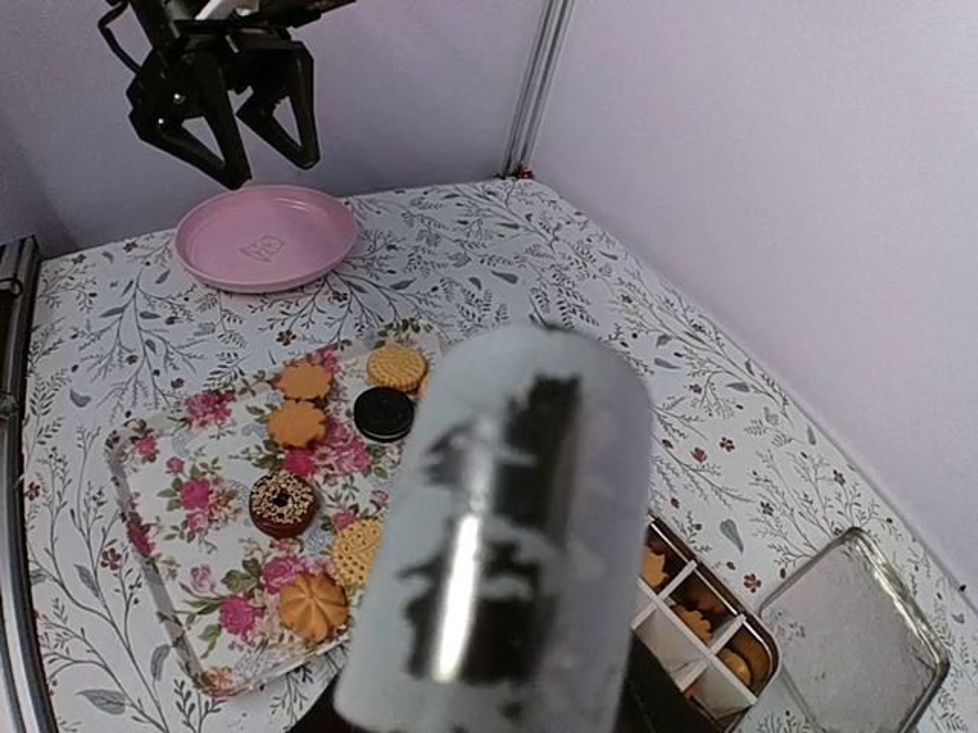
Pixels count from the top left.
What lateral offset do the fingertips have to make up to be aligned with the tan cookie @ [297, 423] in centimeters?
Close to 13.8 centimeters to the left.

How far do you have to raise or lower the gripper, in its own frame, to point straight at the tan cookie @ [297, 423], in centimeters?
The up/down offset of the tan cookie @ [297, 423] from the tool axis, in the gripper frame, is 10.2 centimeters down.

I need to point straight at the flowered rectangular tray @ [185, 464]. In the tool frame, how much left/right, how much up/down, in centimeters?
You'd move 21.6 centimeters to the left and 11.4 centimeters down.

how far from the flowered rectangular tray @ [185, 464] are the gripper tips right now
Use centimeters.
31.5 centimeters away.

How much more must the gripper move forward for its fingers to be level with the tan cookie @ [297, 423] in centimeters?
The tan cookie @ [297, 423] is 23.9 centimeters ahead.

